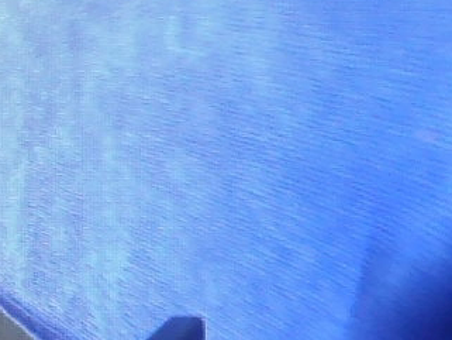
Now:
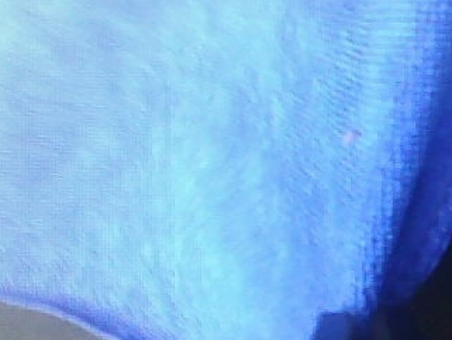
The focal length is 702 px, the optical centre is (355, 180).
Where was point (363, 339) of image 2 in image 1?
on the gripper
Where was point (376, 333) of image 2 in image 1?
on the gripper
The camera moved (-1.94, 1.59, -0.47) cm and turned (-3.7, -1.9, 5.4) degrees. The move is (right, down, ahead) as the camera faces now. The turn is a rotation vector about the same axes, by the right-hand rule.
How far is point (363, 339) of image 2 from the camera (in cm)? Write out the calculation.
Same point in image 1: it moves with the camera, so can't triangulate
Depth by eye ≈ 10.5 cm
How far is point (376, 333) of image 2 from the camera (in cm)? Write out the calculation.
Same point in image 1: it moves with the camera, so can't triangulate
Depth by eye ≈ 10.5 cm
